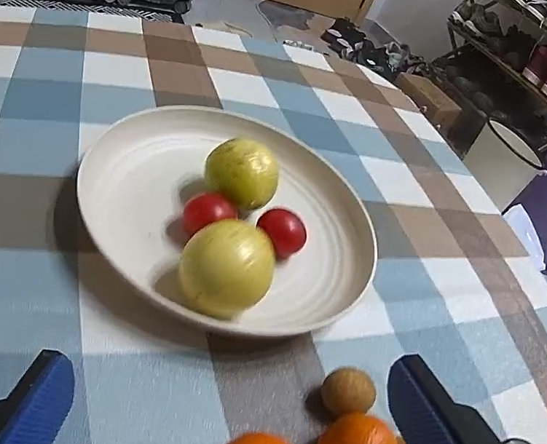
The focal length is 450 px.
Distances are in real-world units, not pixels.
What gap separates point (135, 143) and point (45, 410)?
0.236 m

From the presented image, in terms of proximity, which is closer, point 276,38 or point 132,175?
point 132,175

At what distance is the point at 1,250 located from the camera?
21.4 centimetres

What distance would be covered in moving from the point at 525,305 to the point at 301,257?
0.245m

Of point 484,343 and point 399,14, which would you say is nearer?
point 484,343

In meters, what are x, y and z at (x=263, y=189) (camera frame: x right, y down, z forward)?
(-0.006, -0.020, 0.277)

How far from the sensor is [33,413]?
0.270ft

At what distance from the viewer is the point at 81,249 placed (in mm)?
238

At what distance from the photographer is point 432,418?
0.281 feet

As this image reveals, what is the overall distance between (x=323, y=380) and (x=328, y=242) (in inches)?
4.53

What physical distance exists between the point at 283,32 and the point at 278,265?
1.892 m

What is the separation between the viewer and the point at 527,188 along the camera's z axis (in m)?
1.334

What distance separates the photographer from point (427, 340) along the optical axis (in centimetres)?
29.4

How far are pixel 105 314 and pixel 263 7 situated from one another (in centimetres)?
225.7

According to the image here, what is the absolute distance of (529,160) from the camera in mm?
1270

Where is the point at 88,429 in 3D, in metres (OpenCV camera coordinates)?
(-0.081, 0.093, 0.171)

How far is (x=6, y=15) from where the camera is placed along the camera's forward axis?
0.398m

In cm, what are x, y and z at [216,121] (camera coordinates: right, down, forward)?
(-4.3, -7.8, 34.1)

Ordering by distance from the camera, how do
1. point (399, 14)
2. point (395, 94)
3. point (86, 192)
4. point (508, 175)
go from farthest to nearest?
point (399, 14), point (508, 175), point (395, 94), point (86, 192)

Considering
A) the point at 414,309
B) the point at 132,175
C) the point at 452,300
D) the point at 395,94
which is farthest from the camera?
the point at 395,94

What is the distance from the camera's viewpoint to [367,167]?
1.408ft

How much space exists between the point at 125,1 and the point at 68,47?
144.7 cm

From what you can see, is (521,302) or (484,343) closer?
(484,343)
